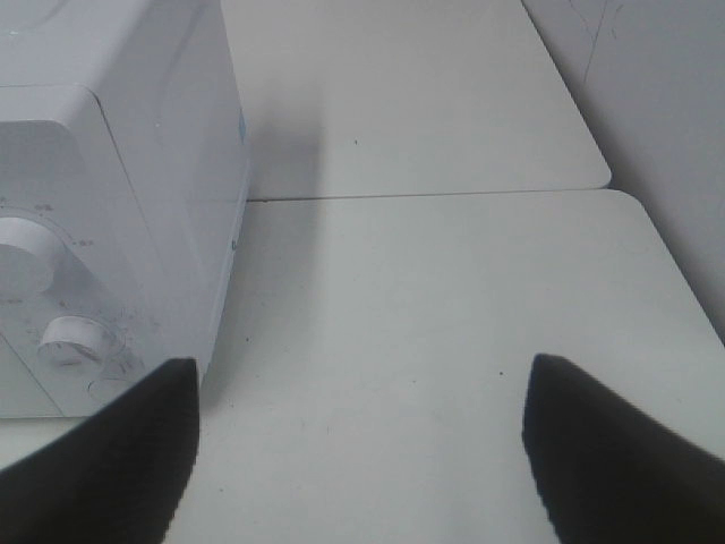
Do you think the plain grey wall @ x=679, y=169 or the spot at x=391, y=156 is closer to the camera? The plain grey wall @ x=679, y=169, it seems.
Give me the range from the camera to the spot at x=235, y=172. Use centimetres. It's about 53.6 cm away.
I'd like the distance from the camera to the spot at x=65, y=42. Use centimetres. Looks like 29.0 cm.
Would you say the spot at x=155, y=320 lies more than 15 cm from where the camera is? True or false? true
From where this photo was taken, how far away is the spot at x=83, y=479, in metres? Depth: 0.073 m.
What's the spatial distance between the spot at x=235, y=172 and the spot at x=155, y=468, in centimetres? Around 46.2 cm, point to point.
